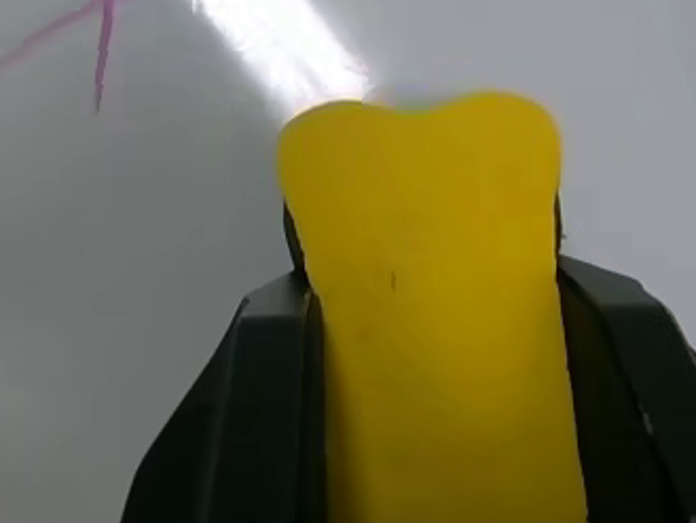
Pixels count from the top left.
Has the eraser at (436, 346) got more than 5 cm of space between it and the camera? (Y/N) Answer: Y
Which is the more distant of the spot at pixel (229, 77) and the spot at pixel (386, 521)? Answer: the spot at pixel (229, 77)
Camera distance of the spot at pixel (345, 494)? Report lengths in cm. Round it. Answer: 8 cm
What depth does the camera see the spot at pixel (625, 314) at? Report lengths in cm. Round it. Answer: 8 cm
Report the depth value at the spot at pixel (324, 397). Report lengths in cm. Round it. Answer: 8 cm
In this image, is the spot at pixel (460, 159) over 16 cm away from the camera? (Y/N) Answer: N
